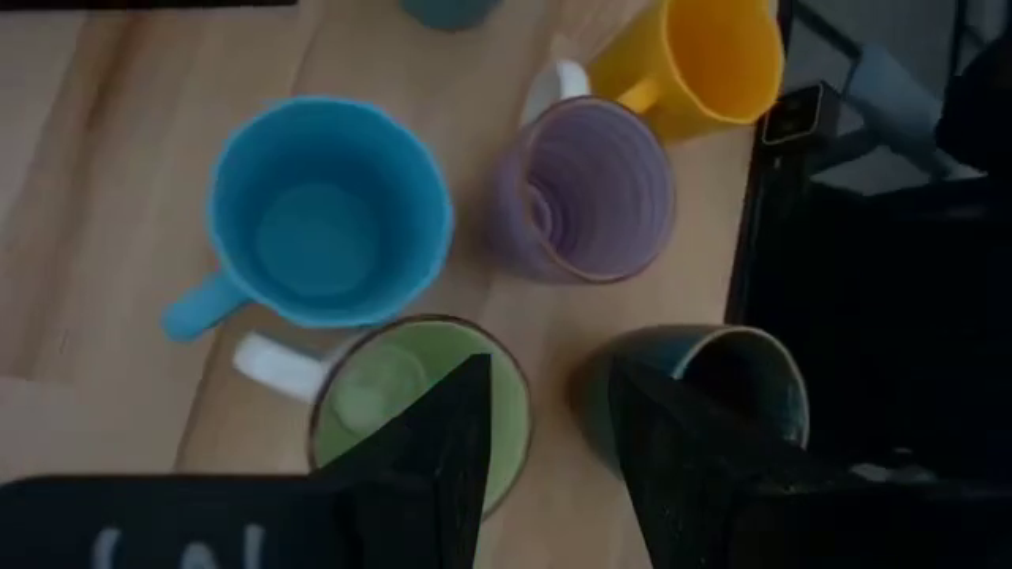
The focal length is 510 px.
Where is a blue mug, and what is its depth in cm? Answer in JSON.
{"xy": [332, 207], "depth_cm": 27.4}
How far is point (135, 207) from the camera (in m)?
0.239
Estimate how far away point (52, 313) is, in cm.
22.5
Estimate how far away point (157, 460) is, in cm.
24.0
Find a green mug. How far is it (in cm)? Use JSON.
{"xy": [729, 361], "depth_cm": 29.8}
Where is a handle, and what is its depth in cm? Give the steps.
Pixel: (209, 301)
Edges: (189, 290), (214, 325)
Size in pixels = sqrt((214 - 189)^2 + (325 - 290)^2) = 43 px
Actual size ≈ 1.5 cm
Distance = focal length * actual size / size in pixels = 510 * 1.5 / 43 = 17.8 cm
